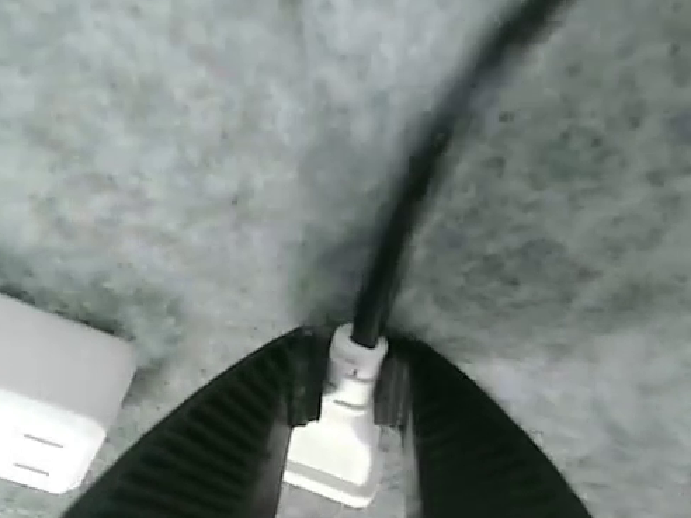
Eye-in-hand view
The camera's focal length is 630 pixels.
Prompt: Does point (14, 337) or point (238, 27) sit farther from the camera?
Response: Comparing how far point (14, 337) and point (238, 27) are from the camera, the farther is point (14, 337).

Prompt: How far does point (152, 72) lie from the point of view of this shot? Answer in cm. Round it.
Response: The z-distance from the camera to point (152, 72) is 8 centimeters.

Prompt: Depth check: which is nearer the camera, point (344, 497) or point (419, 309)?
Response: Between point (344, 497) and point (419, 309), the one more in the foreground is point (419, 309).

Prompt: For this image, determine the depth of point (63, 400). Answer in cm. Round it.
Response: Point (63, 400) is at a depth of 11 centimeters.

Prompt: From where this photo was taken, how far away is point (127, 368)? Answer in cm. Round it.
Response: From where the picture was taken, point (127, 368) is about 12 centimeters away.

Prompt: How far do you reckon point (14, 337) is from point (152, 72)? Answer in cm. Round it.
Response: Taking depth into account, point (14, 337) and point (152, 72) are 6 centimeters apart.

